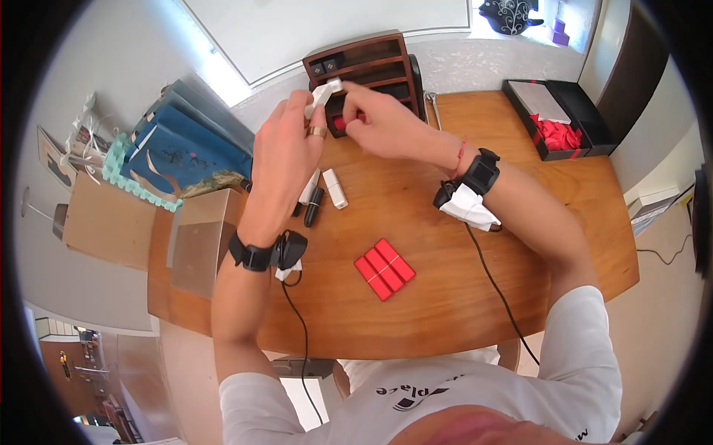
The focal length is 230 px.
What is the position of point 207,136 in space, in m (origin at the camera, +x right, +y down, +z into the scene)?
(-0.324, -0.177, 0.363)

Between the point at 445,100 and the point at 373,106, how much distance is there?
27.0 cm

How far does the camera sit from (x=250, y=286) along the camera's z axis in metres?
0.255

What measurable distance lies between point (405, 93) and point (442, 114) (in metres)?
0.112

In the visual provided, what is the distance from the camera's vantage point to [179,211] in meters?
0.518

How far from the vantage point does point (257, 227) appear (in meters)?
0.241

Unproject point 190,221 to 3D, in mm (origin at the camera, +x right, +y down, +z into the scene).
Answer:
(-454, -2, 469)

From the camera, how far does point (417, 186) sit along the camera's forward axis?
37.7 cm

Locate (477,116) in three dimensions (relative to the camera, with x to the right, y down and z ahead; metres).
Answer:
(0.225, -0.210, 0.379)

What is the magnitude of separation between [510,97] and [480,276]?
40.7cm

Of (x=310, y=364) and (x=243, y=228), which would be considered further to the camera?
(x=310, y=364)

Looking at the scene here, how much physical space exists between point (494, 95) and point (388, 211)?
0.369 metres

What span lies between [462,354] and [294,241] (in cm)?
37.6

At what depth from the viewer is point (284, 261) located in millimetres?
283

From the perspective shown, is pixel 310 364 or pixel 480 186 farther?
pixel 310 364

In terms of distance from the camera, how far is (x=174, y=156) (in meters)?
0.325

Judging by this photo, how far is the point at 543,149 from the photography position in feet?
1.005

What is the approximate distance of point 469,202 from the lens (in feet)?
0.816

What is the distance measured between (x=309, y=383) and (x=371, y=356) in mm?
348

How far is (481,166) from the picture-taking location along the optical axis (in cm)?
22.7
